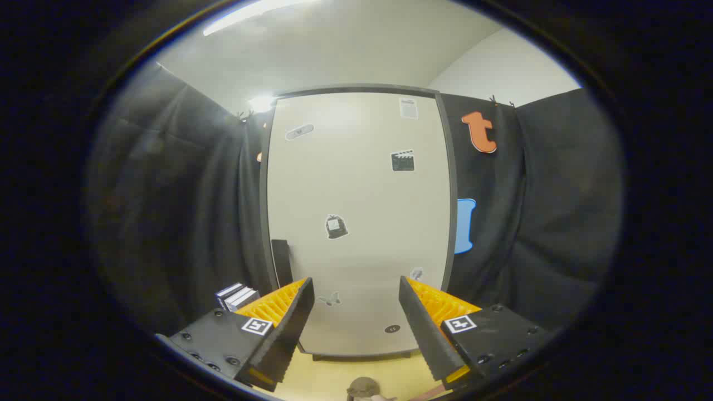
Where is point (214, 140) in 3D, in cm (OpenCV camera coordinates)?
(-75.7, -39.7, 64.6)

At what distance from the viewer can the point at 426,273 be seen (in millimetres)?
333

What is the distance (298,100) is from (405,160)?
27.5 centimetres

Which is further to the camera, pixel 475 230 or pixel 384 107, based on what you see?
pixel 475 230

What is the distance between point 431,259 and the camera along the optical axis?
33.2cm

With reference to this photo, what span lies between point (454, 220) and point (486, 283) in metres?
0.767

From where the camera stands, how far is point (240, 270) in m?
0.831

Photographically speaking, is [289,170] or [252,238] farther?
[252,238]

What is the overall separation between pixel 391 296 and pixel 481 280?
2.355 ft

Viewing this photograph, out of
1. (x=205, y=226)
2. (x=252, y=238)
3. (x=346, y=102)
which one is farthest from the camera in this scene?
(x=252, y=238)

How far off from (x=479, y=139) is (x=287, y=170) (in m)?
0.773

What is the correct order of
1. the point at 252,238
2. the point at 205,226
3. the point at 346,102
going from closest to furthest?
1. the point at 346,102
2. the point at 205,226
3. the point at 252,238

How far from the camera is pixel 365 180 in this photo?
32.3 cm

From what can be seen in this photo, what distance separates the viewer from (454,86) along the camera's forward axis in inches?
37.23

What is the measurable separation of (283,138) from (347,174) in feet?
0.521

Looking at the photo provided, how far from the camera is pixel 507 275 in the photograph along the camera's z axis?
2.229ft

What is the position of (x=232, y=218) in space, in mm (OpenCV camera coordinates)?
(-720, 69, 839)

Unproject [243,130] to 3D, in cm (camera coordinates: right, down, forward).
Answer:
(-74.8, -56.5, 87.8)

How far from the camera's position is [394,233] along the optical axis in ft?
1.076

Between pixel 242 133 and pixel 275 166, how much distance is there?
36.26 inches

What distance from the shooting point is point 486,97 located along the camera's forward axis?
0.667 meters

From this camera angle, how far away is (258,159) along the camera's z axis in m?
0.874

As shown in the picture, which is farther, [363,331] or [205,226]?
[205,226]
